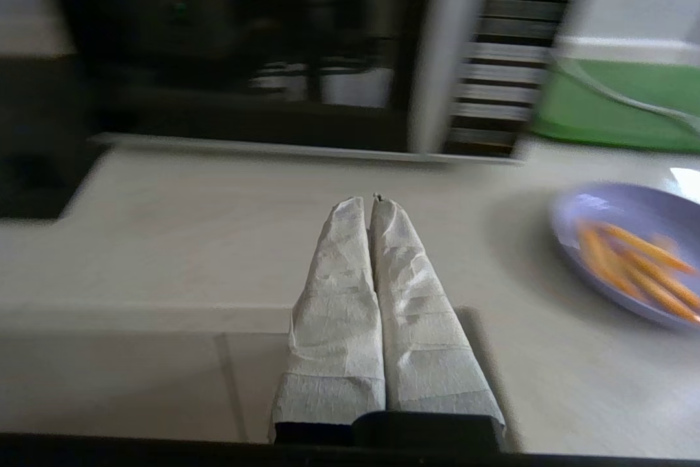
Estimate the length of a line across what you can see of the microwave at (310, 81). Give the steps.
True size ≈ 47.9 cm
Opposite edges: (84, 81), (545, 81)
Size in pixels = 545 − 84 = 461 px
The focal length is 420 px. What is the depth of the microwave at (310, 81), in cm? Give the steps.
Depth = focal length × true size ÷ size in pixels = 420 × 47.9 ÷ 461 = 43.6 cm
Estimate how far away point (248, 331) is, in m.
0.35
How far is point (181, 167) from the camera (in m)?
0.45
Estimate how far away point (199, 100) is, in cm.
44.6
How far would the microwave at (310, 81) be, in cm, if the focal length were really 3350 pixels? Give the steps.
Depth = focal length × true size ÷ size in pixels = 3350 × 47.9 ÷ 461 = 348.1 cm
